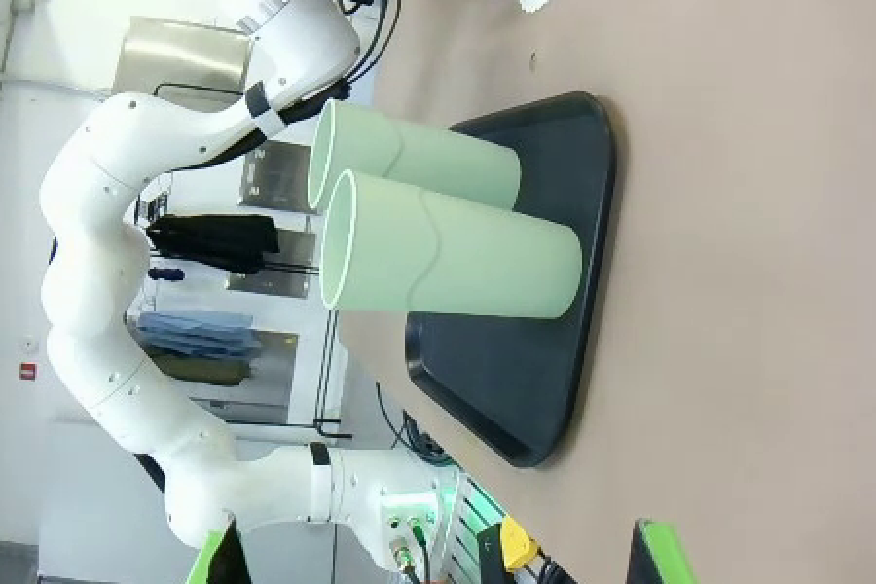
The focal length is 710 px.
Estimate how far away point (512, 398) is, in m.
0.53
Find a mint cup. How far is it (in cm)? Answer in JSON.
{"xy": [363, 141], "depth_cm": 48.9}
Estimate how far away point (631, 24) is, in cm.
41.8
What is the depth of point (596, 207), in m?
0.42
